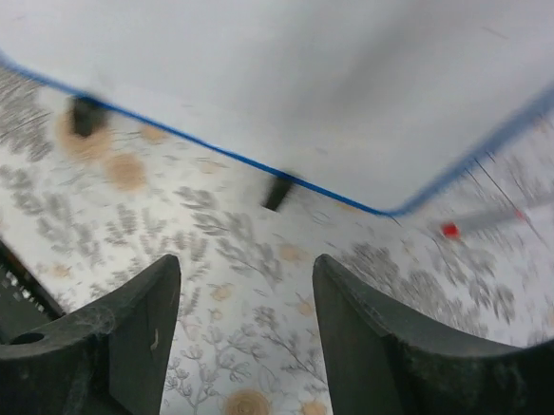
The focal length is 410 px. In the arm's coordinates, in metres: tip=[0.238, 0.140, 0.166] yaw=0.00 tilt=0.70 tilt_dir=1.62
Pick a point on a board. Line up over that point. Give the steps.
Board: pixel (352, 84)
Going straight down, the gripper lands at: (259, 200)
Offset right in the image: about 0.049 m
Offset up in the image: about 0.070 m
Image right, in the arm's axes = (cos(yaw), sin(yaw)) = (cos(0.00), sin(0.00)) = (1.000, 0.000)
Image up, in the arm's axes = (-sin(yaw), cos(yaw)) = (0.000, 1.000)
Move = offset right * image right + offset up * image up = 0.049 * (1.000, 0.000) + 0.070 * (0.000, 1.000) = (0.049, 0.070) m
Target = tip + move = (0.238, 0.140) + (0.049, 0.070) = (0.287, 0.210) m
Distance to move = sqrt(0.049^2 + 0.070^2) = 0.085 m
Lined up before the move (within 0.02 m)? 0.085 >= 0.02, so no
